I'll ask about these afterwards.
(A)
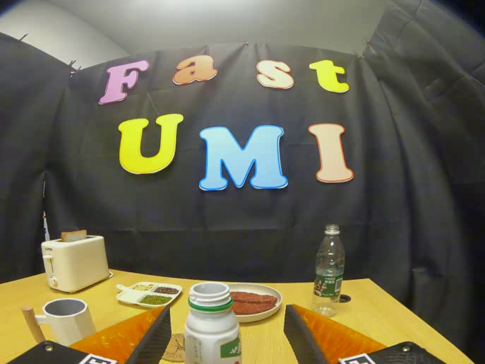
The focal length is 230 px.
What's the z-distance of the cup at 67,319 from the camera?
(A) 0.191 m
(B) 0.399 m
A
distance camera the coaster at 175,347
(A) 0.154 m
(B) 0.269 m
B
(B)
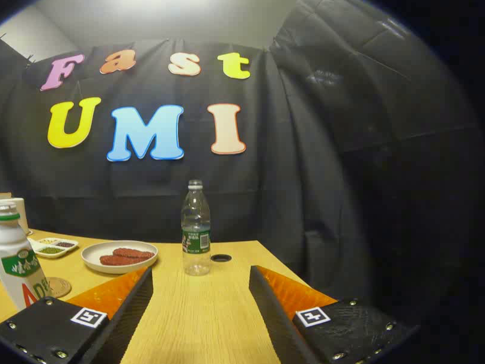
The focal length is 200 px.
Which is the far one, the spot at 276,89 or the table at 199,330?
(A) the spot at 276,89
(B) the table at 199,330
A
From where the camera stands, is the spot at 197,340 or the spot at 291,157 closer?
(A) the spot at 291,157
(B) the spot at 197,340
B
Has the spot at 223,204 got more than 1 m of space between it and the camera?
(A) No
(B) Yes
A
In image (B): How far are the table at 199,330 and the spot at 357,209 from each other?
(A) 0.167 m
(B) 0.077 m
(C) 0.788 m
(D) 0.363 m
C
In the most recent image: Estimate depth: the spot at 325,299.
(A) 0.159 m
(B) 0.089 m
B
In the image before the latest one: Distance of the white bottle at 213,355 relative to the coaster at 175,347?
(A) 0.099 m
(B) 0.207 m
B
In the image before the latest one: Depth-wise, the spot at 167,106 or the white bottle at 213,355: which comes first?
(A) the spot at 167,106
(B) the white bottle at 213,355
B
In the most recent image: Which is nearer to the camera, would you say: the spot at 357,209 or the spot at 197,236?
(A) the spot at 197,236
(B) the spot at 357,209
A
